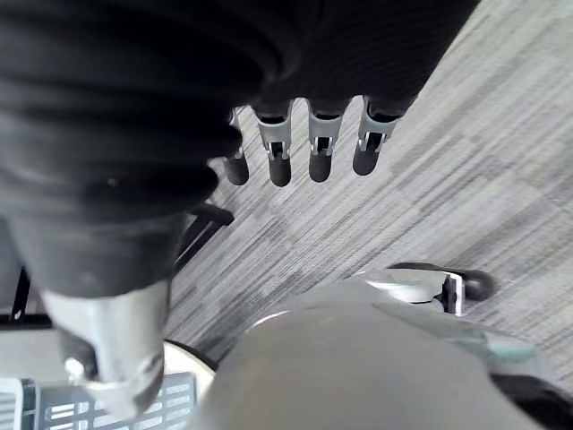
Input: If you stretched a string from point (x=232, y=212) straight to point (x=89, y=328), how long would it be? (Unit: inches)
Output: 33.9
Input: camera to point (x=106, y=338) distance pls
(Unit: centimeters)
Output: 6.8
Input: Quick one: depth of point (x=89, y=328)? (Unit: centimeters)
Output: 6.5
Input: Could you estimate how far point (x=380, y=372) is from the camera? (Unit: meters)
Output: 0.139
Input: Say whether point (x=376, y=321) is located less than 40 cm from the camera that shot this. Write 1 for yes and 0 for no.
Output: 1
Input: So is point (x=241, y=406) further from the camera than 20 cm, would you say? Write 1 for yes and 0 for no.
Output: 0
